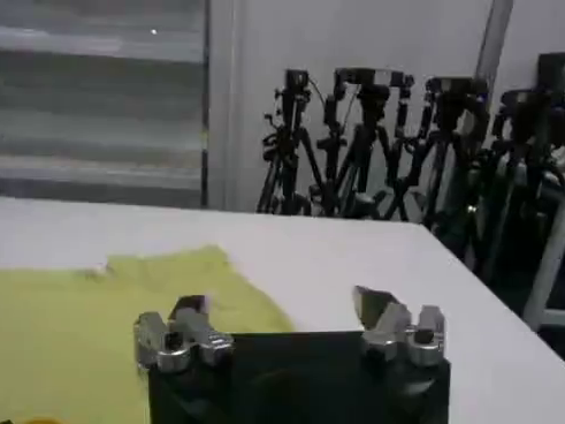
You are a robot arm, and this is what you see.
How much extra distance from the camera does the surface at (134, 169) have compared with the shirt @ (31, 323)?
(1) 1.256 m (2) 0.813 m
2
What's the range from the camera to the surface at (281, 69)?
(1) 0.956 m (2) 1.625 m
2
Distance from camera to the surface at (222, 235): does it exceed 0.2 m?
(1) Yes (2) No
1
